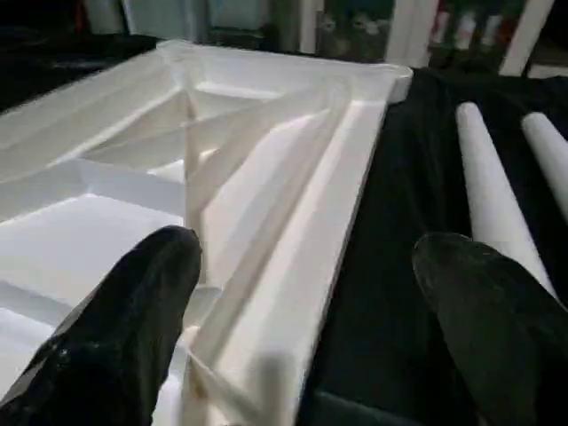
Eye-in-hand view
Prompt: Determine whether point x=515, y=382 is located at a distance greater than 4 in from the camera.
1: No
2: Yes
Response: 1

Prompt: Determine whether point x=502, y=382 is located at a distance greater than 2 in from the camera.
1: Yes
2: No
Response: 1

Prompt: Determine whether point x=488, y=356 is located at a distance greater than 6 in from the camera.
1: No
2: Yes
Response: 1

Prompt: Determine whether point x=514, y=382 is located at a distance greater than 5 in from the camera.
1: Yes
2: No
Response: 2

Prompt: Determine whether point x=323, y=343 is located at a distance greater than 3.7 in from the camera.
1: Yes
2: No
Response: 1

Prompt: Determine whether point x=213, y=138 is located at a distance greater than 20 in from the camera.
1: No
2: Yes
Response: 1

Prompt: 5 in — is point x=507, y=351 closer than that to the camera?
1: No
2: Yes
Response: 2

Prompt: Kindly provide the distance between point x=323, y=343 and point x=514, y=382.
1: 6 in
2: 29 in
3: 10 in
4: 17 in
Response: 1

